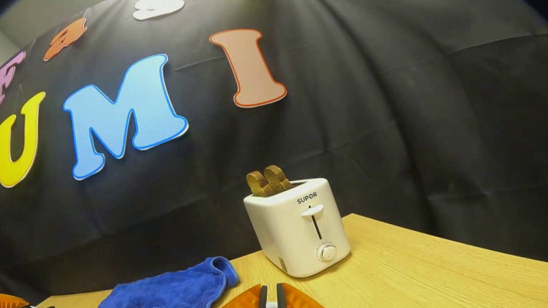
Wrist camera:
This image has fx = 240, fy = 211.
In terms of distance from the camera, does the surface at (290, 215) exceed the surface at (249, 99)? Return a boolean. False
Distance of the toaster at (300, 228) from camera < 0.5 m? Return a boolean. True
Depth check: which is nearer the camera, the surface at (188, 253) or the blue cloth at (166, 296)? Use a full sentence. Of the surface at (188, 253) and the blue cloth at (166, 296), the one in front from the camera's view is the blue cloth at (166, 296).
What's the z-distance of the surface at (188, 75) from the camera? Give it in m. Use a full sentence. The camera is separated from the surface at (188, 75) by 0.594 m.
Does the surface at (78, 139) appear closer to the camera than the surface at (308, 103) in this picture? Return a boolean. True
